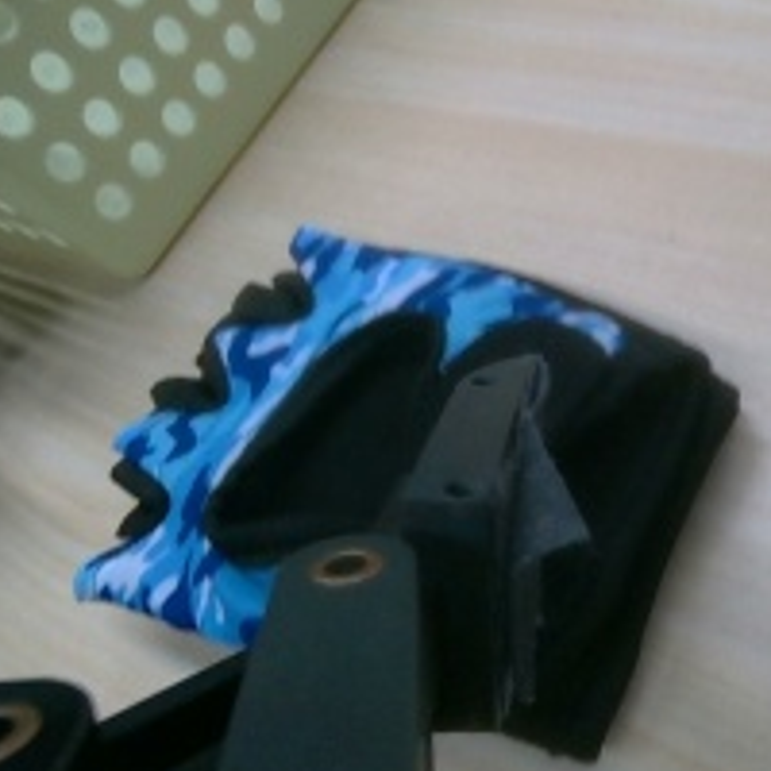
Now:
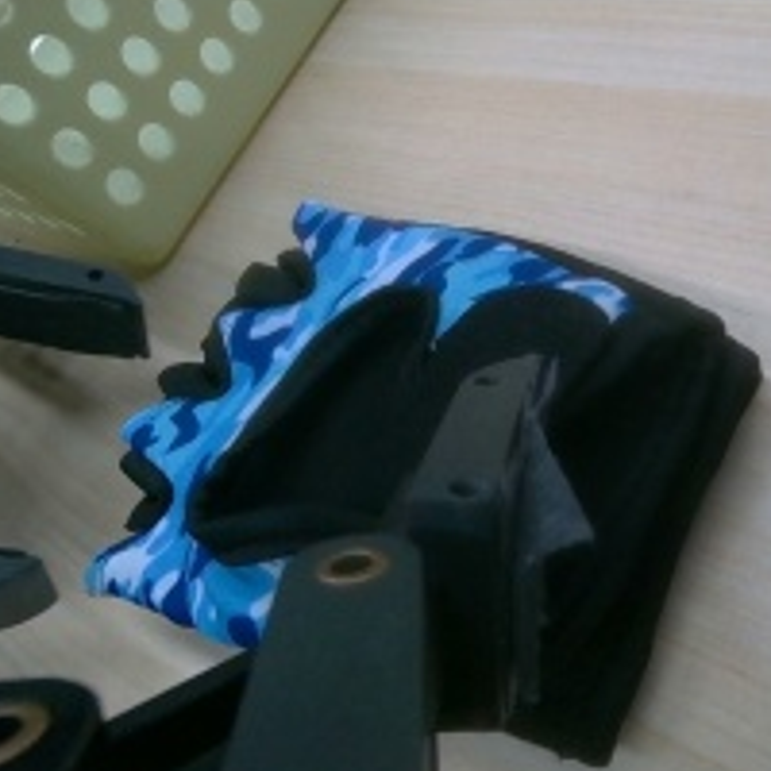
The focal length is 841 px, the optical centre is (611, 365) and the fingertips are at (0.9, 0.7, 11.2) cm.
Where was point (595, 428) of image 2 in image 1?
[589, 456]
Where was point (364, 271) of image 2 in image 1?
[363, 296]
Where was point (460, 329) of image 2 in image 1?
[467, 355]
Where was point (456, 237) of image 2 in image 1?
[456, 267]
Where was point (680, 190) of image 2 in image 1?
[663, 234]
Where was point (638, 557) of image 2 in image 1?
[629, 569]
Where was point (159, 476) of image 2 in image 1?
[156, 485]
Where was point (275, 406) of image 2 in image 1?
[279, 421]
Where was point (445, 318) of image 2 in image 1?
[451, 344]
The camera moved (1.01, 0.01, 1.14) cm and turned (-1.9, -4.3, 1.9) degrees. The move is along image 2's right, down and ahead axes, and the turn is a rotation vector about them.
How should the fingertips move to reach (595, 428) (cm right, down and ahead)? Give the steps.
Same point in image 1: (589, 456)
Lens distortion: small
Without the rotation = (589, 456) rotated by (1.9, 4.3, -1.9) degrees = (655, 428)
Parallax in x = 655 - 595 = 60 px
Pixels from centre = 655 - 611 = 44 px
Depth = (focal length × move right - pixels from centre × move ahead) / parallax = (841 × 1.01 - 44 × 1.14) / 60 = (849.41 - 50.16) / 60 = 799.25 / 60 = 13.3 cm
Right of the camera = (x - centre x) × depth / focal length = (595 - 611) × 13.3 / 841 = -0.3 cm
Down from the camera = (y - centre y) × depth / focal length = (428 - 365) × 13.3 / 841 = 1.0 cm
Offset = (right, down, depth) - fingertips = (-0.3, 1.0, 13.3) - (0.9, 0.7, 11.2) = (-1.2, 0.3, 2.1) cm
Between the fingers? no
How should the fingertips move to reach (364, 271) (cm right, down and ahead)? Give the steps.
Same point in image 1: (363, 296)
Lens distortion: small
Without the rotation = (363, 296) rotated by (1.9, 4.3, -1.9) degrees = (427, 277)
Parallax in x = 427 - 364 = 63 px
Pixels from centre = 427 - 611 = -184 px
Depth = (focal length × move right - pixels from centre × move ahead) / parallax = (841 × 1.01 - (-184) × 1.14) / 63 = (849.41 - (-209.76)) / 63 = 1059.17 / 63 = 16.8 cm
Right of the camera = (x - centre x) × depth / focal length = (364 - 611) × 16.8 / 841 = -4.9 cm
Down from the camera = (y - centre y) × depth / focal length = (271 - 365) × 16.8 / 841 = -1.9 cm
Offset = (right, down, depth) - fingertips = (-4.9, -1.9, 16.8) - (0.9, 0.7, 11.2) = (-5.8, -2.6, 5.6) cm
Between the fingers? no
